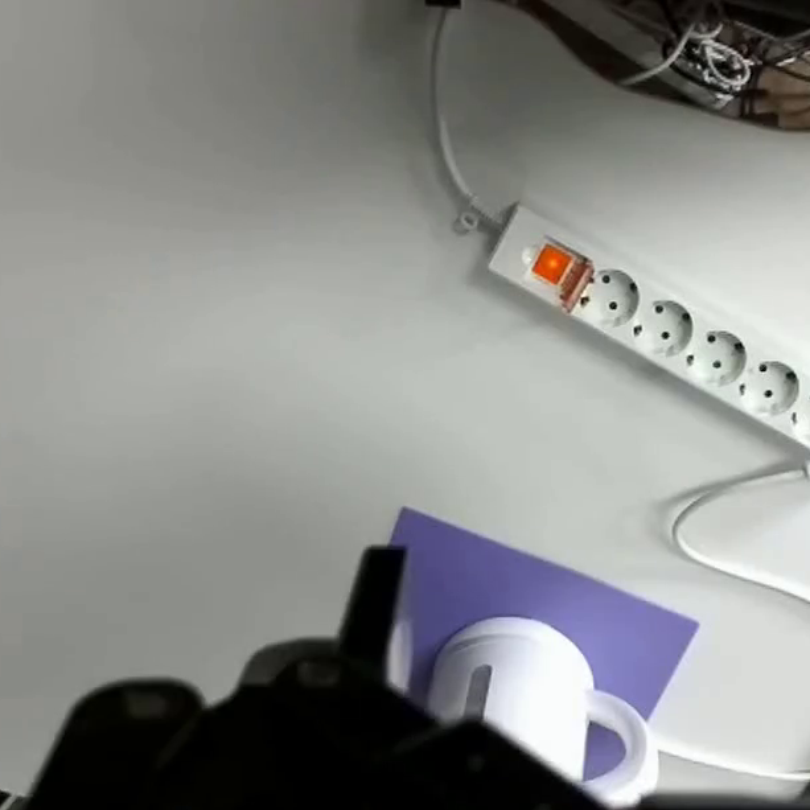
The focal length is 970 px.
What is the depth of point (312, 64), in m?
0.652
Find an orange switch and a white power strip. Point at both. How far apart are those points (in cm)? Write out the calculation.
Orange switch: at (555, 259), depth ≈ 65.9 cm
White power strip: at (743, 368), depth ≈ 68.0 cm
Difference in the image plane ≈ 15.1 cm
Depth difference = 68.0 − 65.9 = 2.1 cm
Straight-line distance = √(difference in the image plane² + depth difference²) = √(15.1² + 2.1²) = 15.2 cm
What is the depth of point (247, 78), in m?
0.662
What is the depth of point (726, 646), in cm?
79.4
